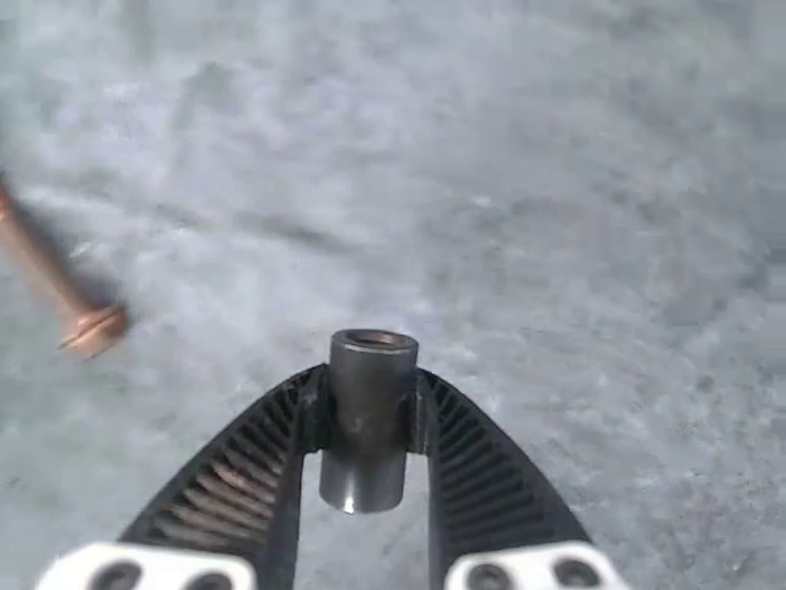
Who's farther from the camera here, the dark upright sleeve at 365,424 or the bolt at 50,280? Given the dark upright sleeve at 365,424 and the bolt at 50,280, the farther one from the lens is the bolt.
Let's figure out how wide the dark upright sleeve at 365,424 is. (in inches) To grasp the dark upright sleeve at 365,424, the gripper must open about 0.7 in.
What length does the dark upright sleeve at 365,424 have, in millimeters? Measured along its longest side, the dark upright sleeve at 365,424 is about 40 mm.
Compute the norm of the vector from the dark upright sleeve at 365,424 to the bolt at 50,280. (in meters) A straight line from the dark upright sleeve at 365,424 to the bolt at 50,280 would be 0.120 m long.
